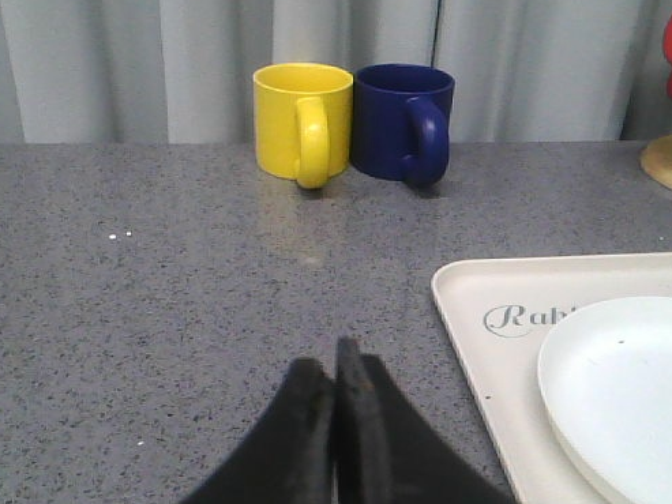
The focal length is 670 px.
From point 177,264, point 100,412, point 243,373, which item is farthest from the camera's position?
point 177,264

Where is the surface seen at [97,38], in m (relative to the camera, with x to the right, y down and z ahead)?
(-0.220, -0.197, 0.619)

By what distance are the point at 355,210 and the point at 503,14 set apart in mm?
255

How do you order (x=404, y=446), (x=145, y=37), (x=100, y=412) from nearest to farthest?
(x=404, y=446), (x=100, y=412), (x=145, y=37)

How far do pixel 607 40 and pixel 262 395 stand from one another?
0.49 meters

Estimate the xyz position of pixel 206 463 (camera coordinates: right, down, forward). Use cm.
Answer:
(-6.1, 10.0, 31.6)

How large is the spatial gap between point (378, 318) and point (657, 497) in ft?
0.59

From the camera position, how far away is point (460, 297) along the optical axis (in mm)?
439

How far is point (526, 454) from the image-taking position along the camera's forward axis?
1.073 feet

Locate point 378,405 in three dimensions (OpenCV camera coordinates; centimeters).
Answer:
(0.6, 2.2, 9.7)

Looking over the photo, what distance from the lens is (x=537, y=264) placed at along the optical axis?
46.3 centimetres

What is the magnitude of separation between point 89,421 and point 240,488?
290 mm

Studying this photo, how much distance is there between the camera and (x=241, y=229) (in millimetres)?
511

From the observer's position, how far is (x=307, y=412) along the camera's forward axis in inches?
3.83

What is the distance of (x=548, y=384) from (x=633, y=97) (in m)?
0.46

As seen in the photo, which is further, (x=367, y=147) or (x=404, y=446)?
(x=367, y=147)

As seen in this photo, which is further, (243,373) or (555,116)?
(555,116)

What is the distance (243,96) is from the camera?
2.155 ft

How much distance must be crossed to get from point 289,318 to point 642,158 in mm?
406

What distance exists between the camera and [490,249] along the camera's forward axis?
497mm

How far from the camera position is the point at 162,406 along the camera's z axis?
0.35 meters

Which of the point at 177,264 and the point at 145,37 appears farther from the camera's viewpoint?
the point at 145,37

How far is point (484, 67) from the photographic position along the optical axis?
0.66 meters
